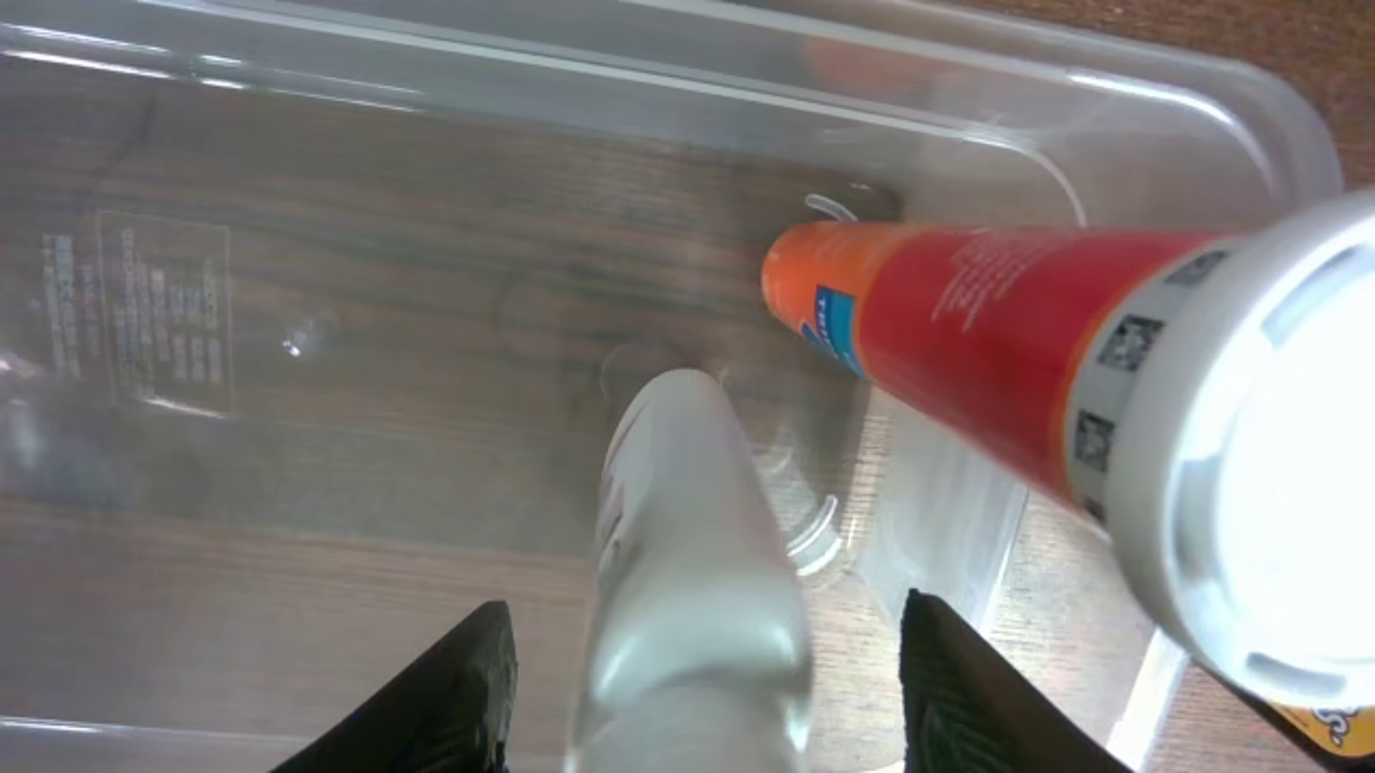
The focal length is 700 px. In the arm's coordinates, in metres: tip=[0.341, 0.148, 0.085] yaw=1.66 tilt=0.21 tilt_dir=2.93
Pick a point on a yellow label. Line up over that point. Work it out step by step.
Yellow label: at (1339, 728)
Spot straight below the gripper: (679, 639)
Offset right in the picture ~ 0.149 m
Offset up in the picture ~ -0.053 m
Picture right, in the arm's axes = (cos(yaw), sin(yaw)) = (cos(1.66), sin(1.66)) = (-0.089, 0.996)
Picture up, in the arm's axes = (-sin(yaw), cos(yaw)) = (-0.996, -0.089)
Move = offset right * picture right + offset up * picture up = 0.149 * (-0.089, 0.996) + (-0.053) * (-0.996, -0.089) = (0.040, 0.153) m
New position = tip + move = (0.341, 0.148) + (0.040, 0.153) = (0.381, 0.301) m
Length of the move = sqrt(0.040**2 + 0.153**2) = 0.158 m
Lined up to begin with (within 0.02 m)? 0.158 >= 0.02, so no
